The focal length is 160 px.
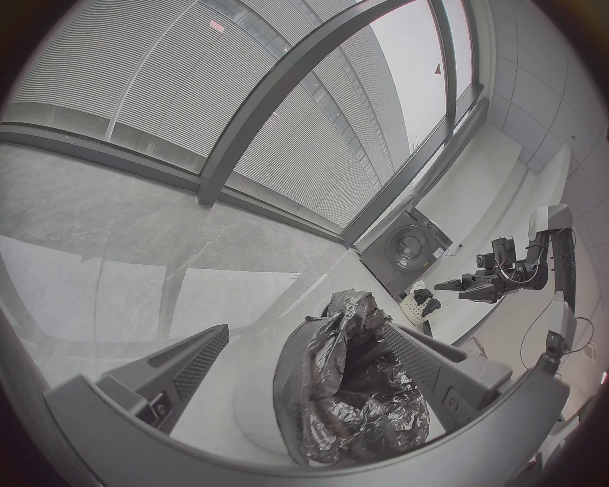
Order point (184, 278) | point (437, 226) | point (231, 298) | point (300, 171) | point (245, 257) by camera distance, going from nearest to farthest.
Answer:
point (184, 278), point (231, 298), point (245, 257), point (300, 171), point (437, 226)

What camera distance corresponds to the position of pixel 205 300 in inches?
12.97

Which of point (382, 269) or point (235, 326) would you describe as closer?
point (235, 326)

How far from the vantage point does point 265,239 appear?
2.427ft

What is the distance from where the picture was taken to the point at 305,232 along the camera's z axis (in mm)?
1228

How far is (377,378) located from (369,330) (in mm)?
87

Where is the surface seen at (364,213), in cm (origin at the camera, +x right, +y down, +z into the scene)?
(63.8, -34.4, 170.7)

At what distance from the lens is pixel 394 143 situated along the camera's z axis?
1170 mm

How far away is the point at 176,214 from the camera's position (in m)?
0.448

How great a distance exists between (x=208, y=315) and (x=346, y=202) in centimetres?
139.1

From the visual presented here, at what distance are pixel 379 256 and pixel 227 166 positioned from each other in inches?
63.98

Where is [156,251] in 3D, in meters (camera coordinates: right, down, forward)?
(-0.362, 0.017, 0.315)

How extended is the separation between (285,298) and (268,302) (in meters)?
0.077

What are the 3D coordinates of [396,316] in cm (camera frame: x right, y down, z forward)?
(76.2, 59.7, 119.4)

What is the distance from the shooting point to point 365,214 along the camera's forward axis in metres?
1.698

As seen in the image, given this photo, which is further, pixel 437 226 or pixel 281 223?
pixel 437 226

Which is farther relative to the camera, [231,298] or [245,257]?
[245,257]

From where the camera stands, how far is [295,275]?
0.678 m

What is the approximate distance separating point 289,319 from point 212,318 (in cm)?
22.9

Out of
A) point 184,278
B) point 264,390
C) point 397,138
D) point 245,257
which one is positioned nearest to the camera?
point 264,390

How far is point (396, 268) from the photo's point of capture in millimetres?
1553

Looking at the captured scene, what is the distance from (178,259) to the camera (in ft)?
1.147

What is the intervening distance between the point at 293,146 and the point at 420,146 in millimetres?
1535
